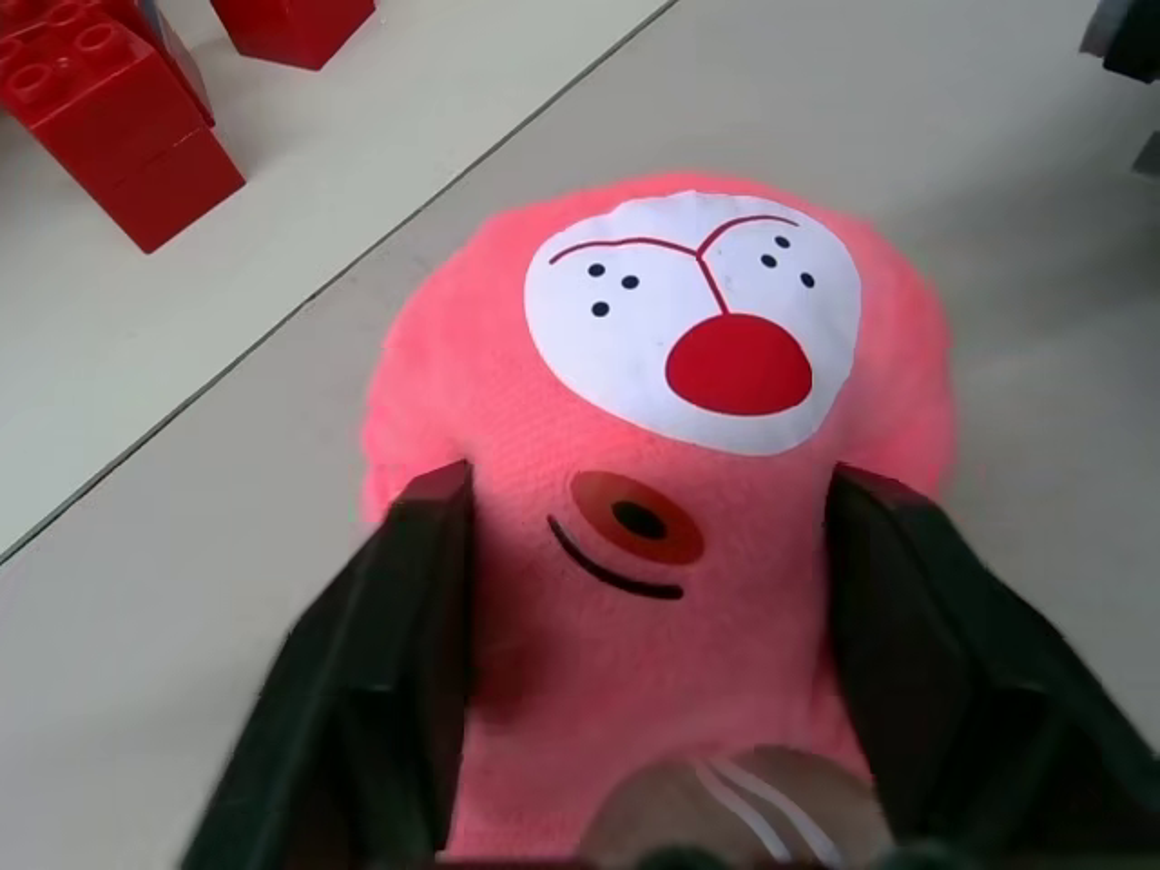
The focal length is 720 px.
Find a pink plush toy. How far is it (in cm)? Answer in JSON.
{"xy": [655, 361], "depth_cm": 8.4}
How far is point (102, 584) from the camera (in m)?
0.128
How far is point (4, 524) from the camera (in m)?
0.137
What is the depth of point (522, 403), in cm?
8.7
